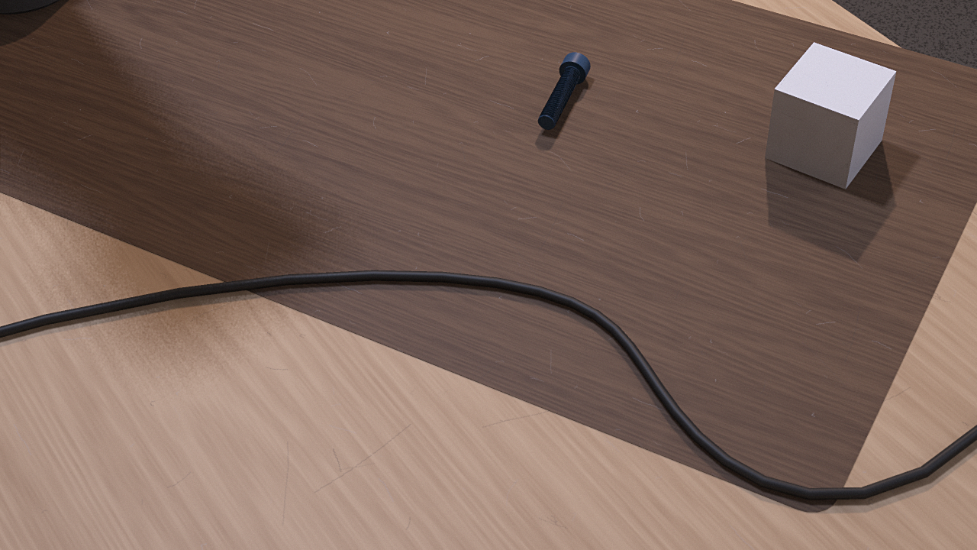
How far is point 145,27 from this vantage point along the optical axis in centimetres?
90.5

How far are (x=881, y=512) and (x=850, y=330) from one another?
104 mm

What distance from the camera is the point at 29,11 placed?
916mm

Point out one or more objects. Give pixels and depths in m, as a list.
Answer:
- block [829,114]: 0.771 m

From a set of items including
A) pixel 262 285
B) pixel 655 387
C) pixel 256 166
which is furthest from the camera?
pixel 256 166

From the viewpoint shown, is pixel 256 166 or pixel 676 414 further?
pixel 256 166

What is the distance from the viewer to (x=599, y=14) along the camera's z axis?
906 mm

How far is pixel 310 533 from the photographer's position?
65.2 cm

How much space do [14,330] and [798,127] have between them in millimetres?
398

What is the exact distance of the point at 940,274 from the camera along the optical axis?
2.462ft

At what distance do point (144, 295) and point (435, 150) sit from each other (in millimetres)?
175

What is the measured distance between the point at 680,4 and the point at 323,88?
21.7 cm

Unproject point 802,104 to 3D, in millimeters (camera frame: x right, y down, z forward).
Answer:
(157, -85, 776)

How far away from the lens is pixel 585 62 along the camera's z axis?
33.58 inches

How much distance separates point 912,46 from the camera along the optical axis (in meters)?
2.15

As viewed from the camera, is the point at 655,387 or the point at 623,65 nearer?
the point at 655,387

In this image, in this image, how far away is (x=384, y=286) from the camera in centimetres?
75.3

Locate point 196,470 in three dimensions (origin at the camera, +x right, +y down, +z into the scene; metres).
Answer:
(-0.127, 0.085, 0.676)
